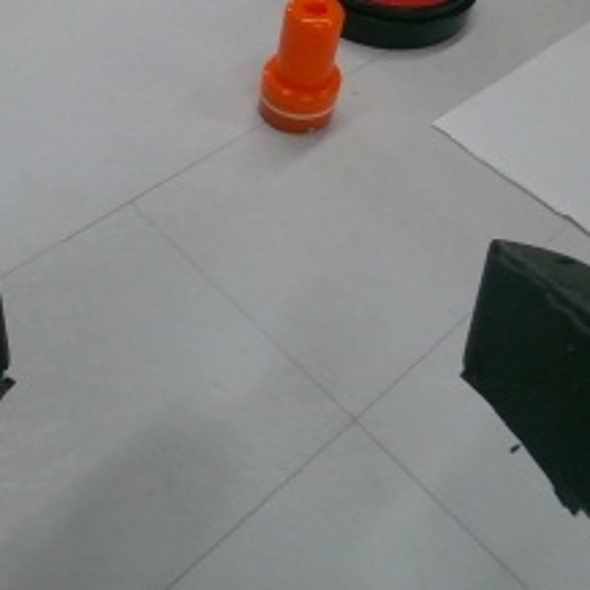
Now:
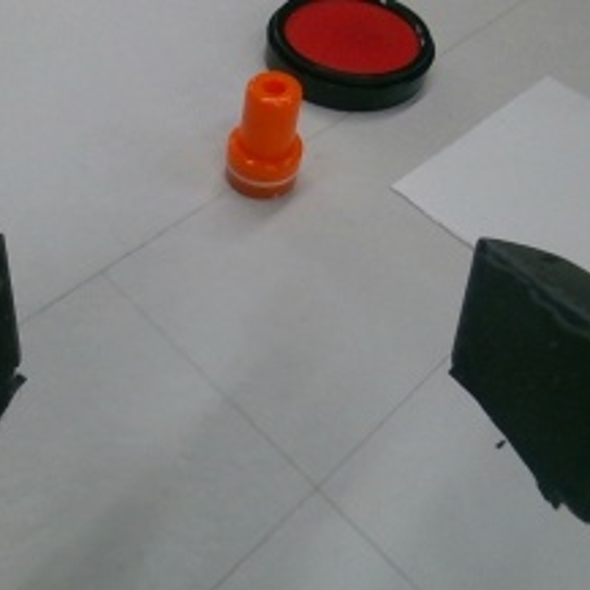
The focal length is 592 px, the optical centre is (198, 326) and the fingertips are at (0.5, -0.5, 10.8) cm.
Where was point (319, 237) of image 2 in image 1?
[357, 172]
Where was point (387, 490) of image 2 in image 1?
[428, 425]
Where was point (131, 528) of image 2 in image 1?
[160, 455]
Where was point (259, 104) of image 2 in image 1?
[299, 26]
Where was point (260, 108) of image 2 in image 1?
[299, 30]
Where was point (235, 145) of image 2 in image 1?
[270, 75]
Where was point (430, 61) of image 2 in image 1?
out of view
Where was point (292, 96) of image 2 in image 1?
[333, 18]
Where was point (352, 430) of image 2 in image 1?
[391, 364]
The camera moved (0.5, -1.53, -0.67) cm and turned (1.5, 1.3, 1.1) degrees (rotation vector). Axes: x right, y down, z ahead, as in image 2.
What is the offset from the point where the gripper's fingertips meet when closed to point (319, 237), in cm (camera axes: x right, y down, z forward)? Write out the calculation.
Same point in image 1: (357, 172)
Lens distortion: small
Without the rotation = (357, 172) rotated by (-1.5, -1.3, -1.1) degrees = (339, 186)
Parallax in y = 186 - 237 = -51 px
Pixels from centre = 186 - 326 = -140 px
Depth = (focal length * move down - pixels from centre * move ahead) / parallax = (592 * (-1.53) - (-140) * (-0.67)) / (-51) = (-905.76 - 93.8) / (-51) = -999.56 / (-51) = 19.6 cm
Right of the camera = (x - centre x) * depth / focal length = (319 - 198) * 19.6 / 592 = 4.0 cm
Down from the camera = (y - centre y) * depth / focal length = (237 - 326) * 19.6 / 592 = -2.9 cm
From the fingertips = (right, down, depth) - fingertips = (4.0, -2.9, 19.6) - (0.5, -0.5, 10.8) = (3.5, -2.4, 8.8) cm
Between the fingers? no
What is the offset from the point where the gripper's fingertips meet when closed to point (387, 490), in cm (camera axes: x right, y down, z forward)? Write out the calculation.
Same point in image 1: (428, 425)
Lens distortion: small
Without the rotation = (428, 425) rotated by (-1.5, -1.3, -1.1) degrees = (416, 436)
Parallax in y = 436 - 490 = -54 px
Pixels from centre = 436 - 326 = 110 px
Depth = (focal length * move down - pixels from centre * move ahead) / parallax = (592 * (-1.53) - 110 * (-0.67)) / (-54) = (-905.76 - (-73.7)) / (-54) = -832.06 / (-54) = 15.4 cm
Right of the camera = (x - centre x) * depth / focal length = (387 - 198) * 15.4 / 592 = 4.9 cm
Down from the camera = (y - centre y) * depth / focal length = (490 - 326) * 15.4 / 592 = 4.3 cm
From the fingertips = (right, down, depth) - fingertips = (4.9, 4.3, 15.4) - (0.5, -0.5, 10.8) = (4.4, 4.8, 4.6) cm
Between the fingers? no
